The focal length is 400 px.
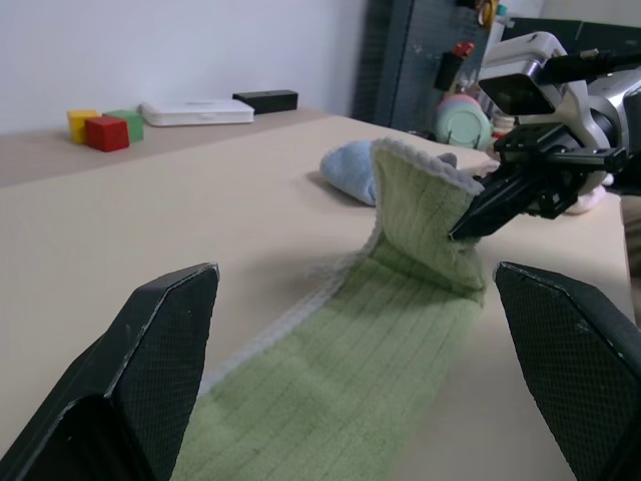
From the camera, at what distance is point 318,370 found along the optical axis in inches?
8.72

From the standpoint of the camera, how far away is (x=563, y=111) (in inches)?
9.79

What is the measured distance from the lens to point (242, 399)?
0.651 feet

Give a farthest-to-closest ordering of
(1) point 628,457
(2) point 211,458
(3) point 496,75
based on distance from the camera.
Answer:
(3) point 496,75, (2) point 211,458, (1) point 628,457

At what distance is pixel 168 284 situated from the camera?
0.077 metres

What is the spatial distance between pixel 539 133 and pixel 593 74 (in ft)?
0.142

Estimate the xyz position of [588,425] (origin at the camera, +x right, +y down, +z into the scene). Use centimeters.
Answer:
(4.7, 3.2, 6.7)

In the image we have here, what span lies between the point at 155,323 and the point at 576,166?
0.263m

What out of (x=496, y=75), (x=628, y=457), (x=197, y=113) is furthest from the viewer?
(x=197, y=113)

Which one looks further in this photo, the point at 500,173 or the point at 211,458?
the point at 500,173

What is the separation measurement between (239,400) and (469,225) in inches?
6.87

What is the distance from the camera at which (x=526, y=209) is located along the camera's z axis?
0.874 feet

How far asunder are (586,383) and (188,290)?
0.077 meters

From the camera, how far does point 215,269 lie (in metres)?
0.102

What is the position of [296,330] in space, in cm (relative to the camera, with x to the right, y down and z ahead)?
(-1.5, 5.6, 24.8)

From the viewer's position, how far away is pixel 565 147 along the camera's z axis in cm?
25.3

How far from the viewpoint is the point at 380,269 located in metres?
0.321

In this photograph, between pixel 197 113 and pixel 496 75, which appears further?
pixel 197 113

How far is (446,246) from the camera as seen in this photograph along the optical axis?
27.8 centimetres

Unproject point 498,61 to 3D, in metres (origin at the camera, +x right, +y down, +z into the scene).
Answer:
(0.114, -0.115, 0.247)

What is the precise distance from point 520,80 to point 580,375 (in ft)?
0.717

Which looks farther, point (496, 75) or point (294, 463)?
point (496, 75)

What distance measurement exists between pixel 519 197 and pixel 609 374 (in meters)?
0.213
